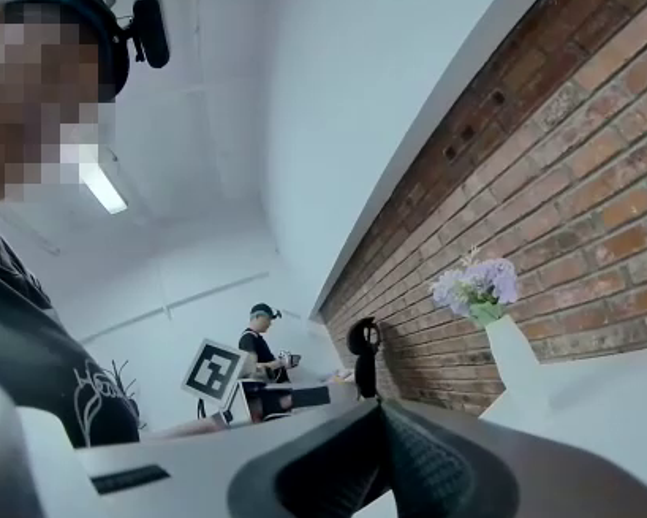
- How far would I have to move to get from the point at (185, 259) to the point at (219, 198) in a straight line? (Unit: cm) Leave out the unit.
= 84.6
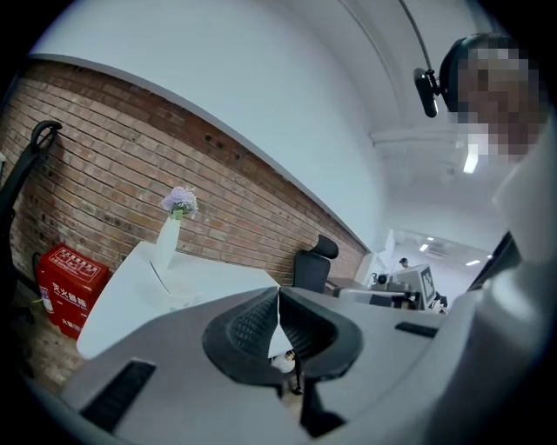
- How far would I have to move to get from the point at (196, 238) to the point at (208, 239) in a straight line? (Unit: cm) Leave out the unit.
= 6.9
